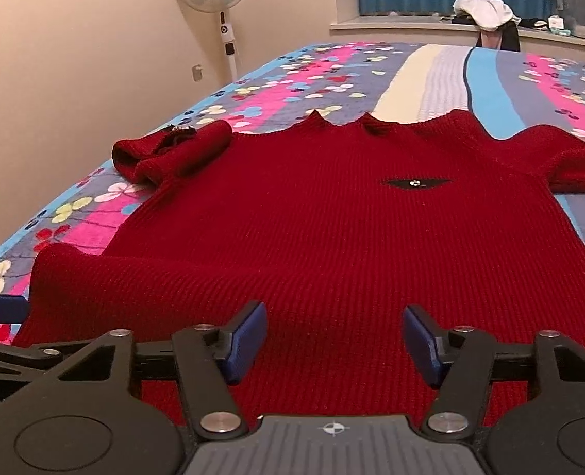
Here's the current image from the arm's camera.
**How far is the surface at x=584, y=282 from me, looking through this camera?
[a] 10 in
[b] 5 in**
a

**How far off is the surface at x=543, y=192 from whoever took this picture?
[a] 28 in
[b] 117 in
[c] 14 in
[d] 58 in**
c

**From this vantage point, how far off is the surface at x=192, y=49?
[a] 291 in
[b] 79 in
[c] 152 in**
b

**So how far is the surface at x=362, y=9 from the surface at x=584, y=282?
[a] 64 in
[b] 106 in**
b

